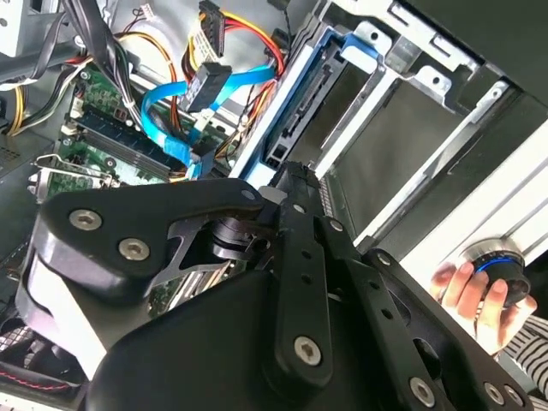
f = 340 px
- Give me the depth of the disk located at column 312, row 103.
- About 16.8 centimeters
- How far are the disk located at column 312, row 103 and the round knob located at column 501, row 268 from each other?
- About 33.7 centimeters
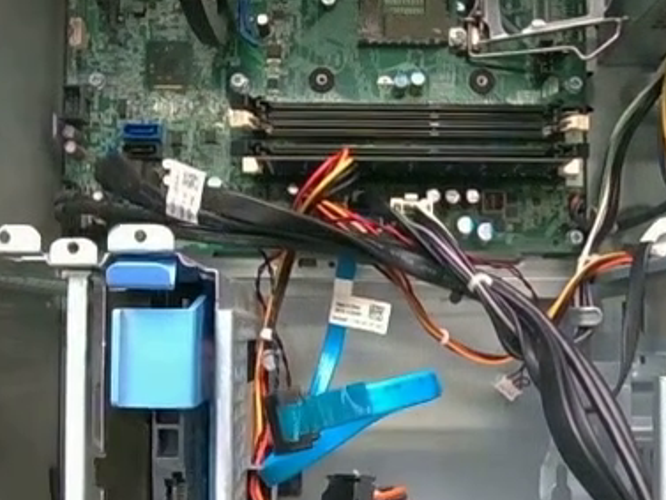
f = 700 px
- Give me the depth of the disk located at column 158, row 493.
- About 18.3 centimeters
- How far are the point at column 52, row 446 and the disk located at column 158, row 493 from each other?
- About 16.0 centimeters
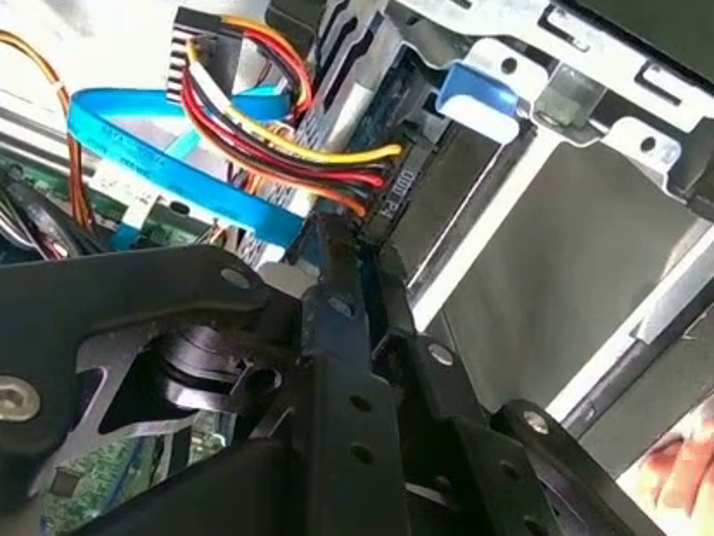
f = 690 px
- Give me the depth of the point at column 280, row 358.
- About 11.0 centimeters
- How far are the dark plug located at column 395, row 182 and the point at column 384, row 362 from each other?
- About 4.2 centimeters
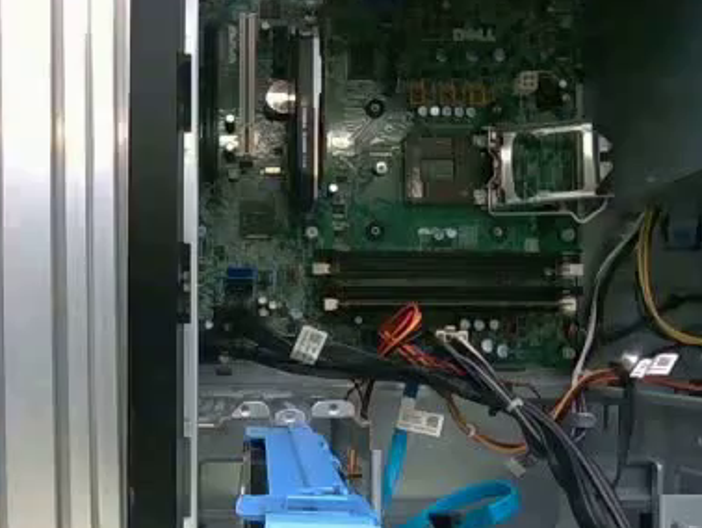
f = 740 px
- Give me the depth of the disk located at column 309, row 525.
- About 11.9 centimeters
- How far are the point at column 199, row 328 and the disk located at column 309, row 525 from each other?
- About 31.2 centimeters
